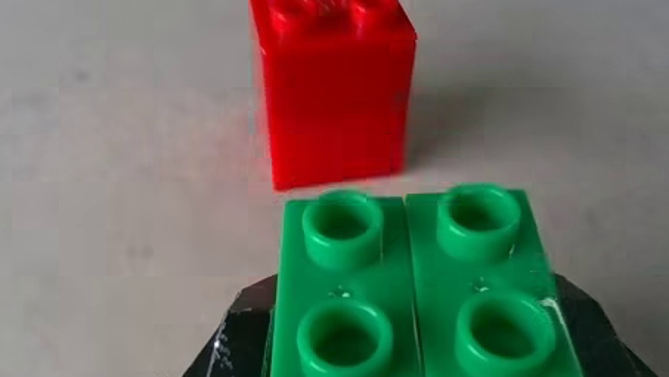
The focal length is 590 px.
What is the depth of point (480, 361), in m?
0.06
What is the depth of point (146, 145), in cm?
15.6
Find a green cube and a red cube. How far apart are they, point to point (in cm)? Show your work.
Green cube: pixel (423, 357), depth ~ 6.5 cm
Red cube: pixel (333, 70), depth ~ 12.0 cm
Offset in the image plane ~ 5.1 cm
Depth offset = 12.0 - 6.5 = 5.5 cm
Straight-line distance = sqrt(offset in the image plane**2 + depth offset**2) = sqrt(5.1**2 + 5.5**2) = 7.5 cm
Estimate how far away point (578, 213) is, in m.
0.14
